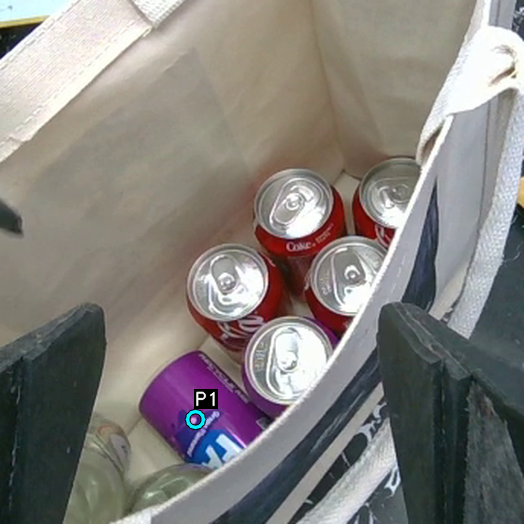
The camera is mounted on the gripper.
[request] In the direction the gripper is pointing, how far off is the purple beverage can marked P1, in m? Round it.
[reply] 0.09 m
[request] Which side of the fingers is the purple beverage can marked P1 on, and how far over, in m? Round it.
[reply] Left by 0.04 m
